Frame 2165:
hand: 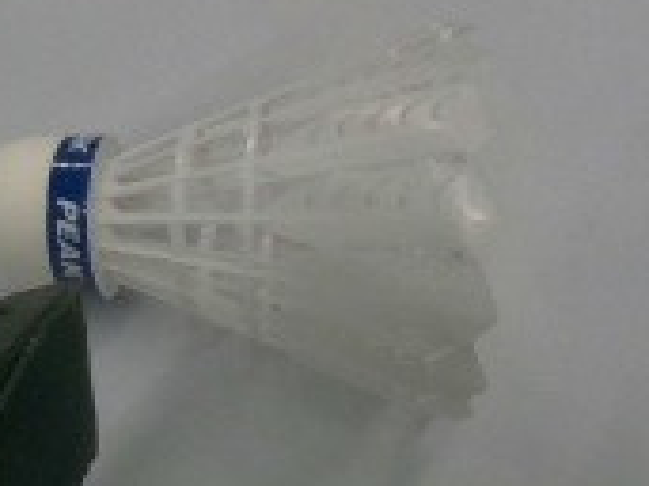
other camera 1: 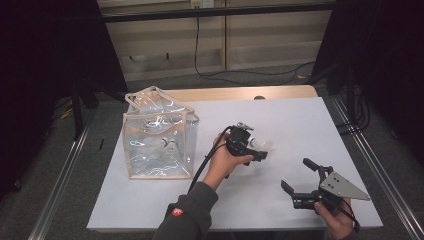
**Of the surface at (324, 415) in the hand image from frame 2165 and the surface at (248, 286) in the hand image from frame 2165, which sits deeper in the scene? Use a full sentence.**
Between the surface at (324, 415) in the hand image from frame 2165 and the surface at (248, 286) in the hand image from frame 2165, the greater distance from the camera belongs to the surface at (324, 415) in the hand image from frame 2165.

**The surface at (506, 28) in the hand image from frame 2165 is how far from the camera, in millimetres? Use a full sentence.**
Judging by eye, the surface at (506, 28) in the hand image from frame 2165 is 207 mm from the camera.

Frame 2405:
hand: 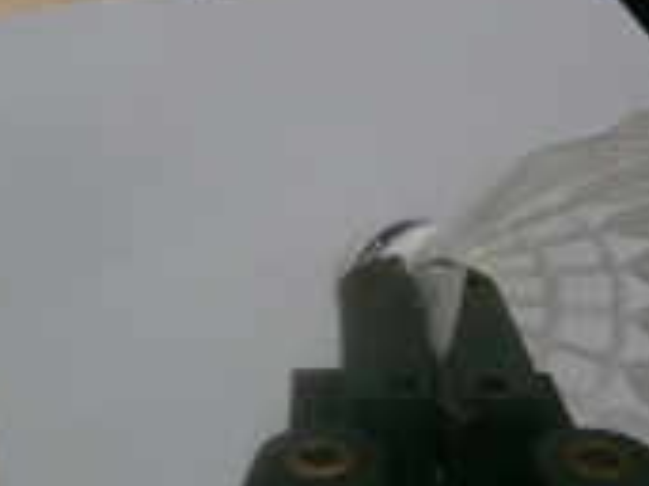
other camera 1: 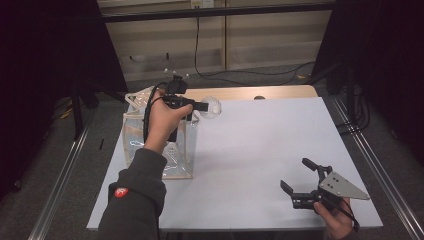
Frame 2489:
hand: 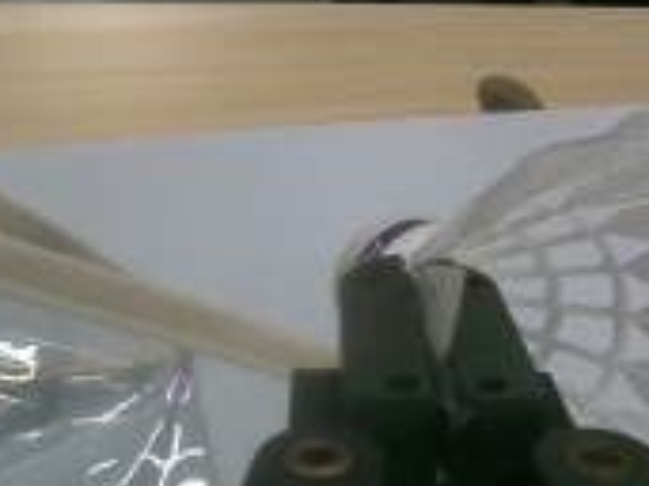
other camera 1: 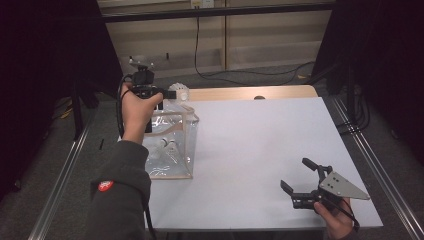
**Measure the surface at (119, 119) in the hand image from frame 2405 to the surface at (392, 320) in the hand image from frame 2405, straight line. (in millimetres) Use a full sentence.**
In the real scene, the surface at (119, 119) in the hand image from frame 2405 and the surface at (392, 320) in the hand image from frame 2405 are separated by 268 mm, point to point.

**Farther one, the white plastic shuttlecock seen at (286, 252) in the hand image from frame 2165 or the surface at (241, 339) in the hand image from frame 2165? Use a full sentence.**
Given the white plastic shuttlecock seen at (286, 252) in the hand image from frame 2165 and the surface at (241, 339) in the hand image from frame 2165, the farther one from the lens is the surface at (241, 339) in the hand image from frame 2165.

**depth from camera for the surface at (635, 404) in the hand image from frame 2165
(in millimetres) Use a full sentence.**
Judging by eye, the surface at (635, 404) in the hand image from frame 2165 is 162 mm from the camera.

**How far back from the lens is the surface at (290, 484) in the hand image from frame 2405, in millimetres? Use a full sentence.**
The distance from the camera to the surface at (290, 484) in the hand image from frame 2405 is 69 mm.

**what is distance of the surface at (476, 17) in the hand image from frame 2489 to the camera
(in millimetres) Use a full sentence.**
The camera sees the surface at (476, 17) in the hand image from frame 2489 at a depth of 543 mm.

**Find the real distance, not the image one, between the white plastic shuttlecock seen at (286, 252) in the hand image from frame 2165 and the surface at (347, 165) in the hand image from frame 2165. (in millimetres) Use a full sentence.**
The vector from the white plastic shuttlecock seen at (286, 252) in the hand image from frame 2165 to the surface at (347, 165) in the hand image from frame 2165 has a length of 15 mm.

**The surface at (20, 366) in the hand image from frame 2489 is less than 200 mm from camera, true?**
no

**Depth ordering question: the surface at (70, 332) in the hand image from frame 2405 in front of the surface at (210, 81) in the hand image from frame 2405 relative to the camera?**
yes

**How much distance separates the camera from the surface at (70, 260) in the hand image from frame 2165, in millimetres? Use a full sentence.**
The depth of the surface at (70, 260) in the hand image from frame 2165 is 122 mm.

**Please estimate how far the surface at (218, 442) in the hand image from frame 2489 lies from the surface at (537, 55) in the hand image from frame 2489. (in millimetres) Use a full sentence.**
The actual distance between the surface at (218, 442) in the hand image from frame 2489 and the surface at (537, 55) in the hand image from frame 2489 is close to 357 mm.

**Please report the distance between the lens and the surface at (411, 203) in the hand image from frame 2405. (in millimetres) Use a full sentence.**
In camera coordinates, the surface at (411, 203) in the hand image from frame 2405 has a depth of 387 mm.

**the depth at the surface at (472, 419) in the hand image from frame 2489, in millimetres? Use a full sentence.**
The depth of the surface at (472, 419) in the hand image from frame 2489 is 77 mm.

